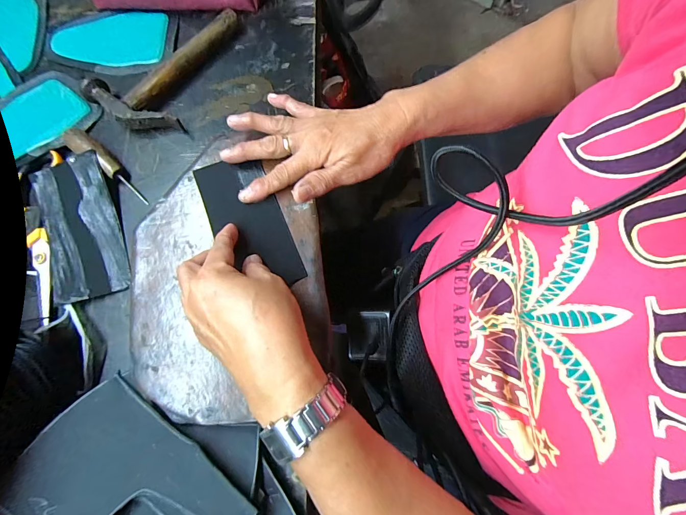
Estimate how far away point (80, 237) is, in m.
0.303
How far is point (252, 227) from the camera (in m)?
0.295
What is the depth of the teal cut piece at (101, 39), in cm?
39.2
